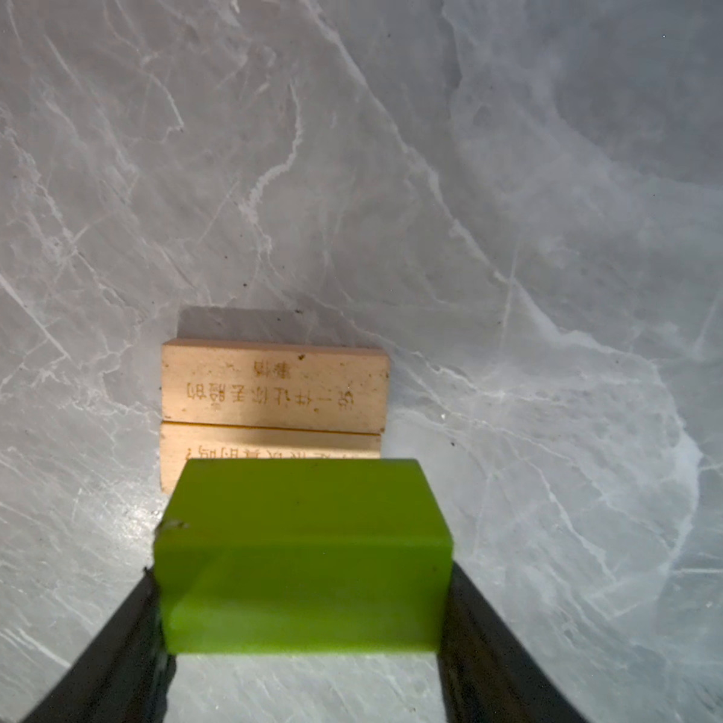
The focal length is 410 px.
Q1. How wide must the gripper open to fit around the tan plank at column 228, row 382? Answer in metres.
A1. 0.026

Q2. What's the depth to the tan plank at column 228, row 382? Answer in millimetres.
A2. 134

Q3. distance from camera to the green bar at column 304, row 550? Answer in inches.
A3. 3.2

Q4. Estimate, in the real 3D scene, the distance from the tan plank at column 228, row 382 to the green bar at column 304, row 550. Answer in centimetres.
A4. 6.5

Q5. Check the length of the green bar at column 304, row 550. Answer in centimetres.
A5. 5.9

